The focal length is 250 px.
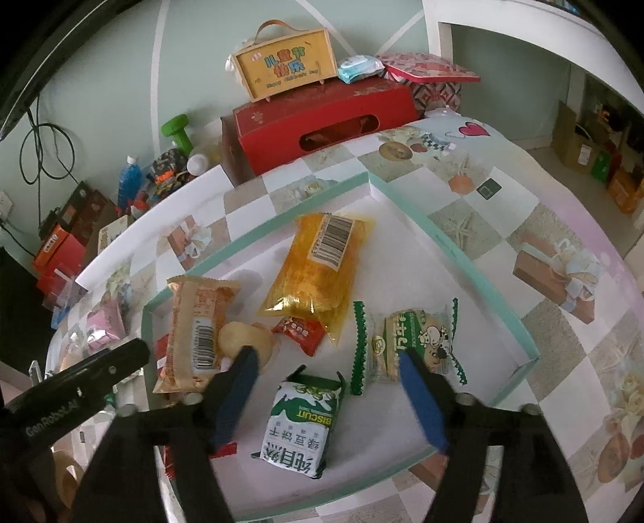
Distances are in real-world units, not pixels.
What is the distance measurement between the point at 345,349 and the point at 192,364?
0.368ft

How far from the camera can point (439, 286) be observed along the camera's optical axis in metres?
0.189

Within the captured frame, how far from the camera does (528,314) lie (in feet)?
0.497

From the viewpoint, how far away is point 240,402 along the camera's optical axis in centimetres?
8.5

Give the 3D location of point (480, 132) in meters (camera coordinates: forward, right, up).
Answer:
(0.276, 0.241, 0.236)

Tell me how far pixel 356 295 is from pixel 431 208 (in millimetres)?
122

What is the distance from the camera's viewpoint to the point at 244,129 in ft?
1.172

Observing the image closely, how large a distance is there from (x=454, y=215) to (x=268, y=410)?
0.244 metres

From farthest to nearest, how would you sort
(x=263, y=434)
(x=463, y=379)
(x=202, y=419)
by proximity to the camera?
(x=263, y=434) > (x=463, y=379) > (x=202, y=419)

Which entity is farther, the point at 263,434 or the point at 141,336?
the point at 141,336

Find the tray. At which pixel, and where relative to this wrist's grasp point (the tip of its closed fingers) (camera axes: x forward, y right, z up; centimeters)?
(455,249), offset (4.5, 10.0, 6.3)

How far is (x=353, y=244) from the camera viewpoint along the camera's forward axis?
0.183 metres

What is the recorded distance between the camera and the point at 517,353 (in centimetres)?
13.7

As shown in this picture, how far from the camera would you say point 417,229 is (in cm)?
20.9

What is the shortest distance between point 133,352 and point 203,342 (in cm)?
5.2

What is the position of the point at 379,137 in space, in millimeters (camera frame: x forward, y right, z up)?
(311, 78, 214)

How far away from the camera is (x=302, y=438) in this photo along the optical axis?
13.4 centimetres

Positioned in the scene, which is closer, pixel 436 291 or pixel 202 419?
pixel 202 419

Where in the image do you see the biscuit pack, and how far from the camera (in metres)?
[301, 426], 0.138 metres
